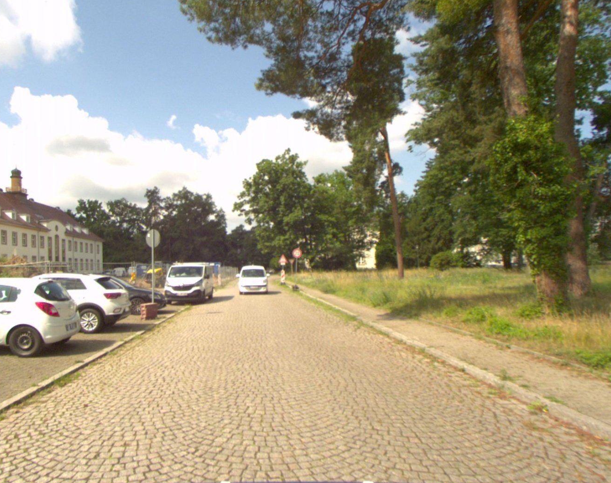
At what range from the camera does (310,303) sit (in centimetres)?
1999

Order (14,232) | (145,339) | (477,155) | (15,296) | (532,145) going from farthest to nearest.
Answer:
(14,232) > (477,155) > (145,339) > (532,145) > (15,296)

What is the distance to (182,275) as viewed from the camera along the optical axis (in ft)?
69.1

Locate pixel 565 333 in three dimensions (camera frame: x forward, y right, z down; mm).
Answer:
(8313, 4413, 1642)

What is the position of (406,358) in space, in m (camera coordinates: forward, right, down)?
(8.08, 1.75, 2.15)

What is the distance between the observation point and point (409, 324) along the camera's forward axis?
1216cm

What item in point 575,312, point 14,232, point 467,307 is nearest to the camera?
point 575,312

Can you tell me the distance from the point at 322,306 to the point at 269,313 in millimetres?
4017

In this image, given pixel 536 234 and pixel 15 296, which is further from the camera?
pixel 536 234

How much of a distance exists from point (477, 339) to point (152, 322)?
931cm

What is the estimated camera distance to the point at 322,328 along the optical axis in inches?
462

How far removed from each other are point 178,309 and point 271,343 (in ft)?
28.6

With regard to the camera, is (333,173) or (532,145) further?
(333,173)

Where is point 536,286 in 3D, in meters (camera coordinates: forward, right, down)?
(10.66, 5.03, 1.06)

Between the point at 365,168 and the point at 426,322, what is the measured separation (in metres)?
26.1

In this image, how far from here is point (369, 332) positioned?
11390 millimetres

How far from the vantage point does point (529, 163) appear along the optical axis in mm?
10000

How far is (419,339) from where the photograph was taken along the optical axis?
9.85m

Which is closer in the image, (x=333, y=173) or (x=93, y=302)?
(x=93, y=302)

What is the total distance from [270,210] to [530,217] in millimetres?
51715

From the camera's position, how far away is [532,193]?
398 inches

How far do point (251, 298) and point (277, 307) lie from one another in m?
4.87

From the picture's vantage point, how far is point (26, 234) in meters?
63.8
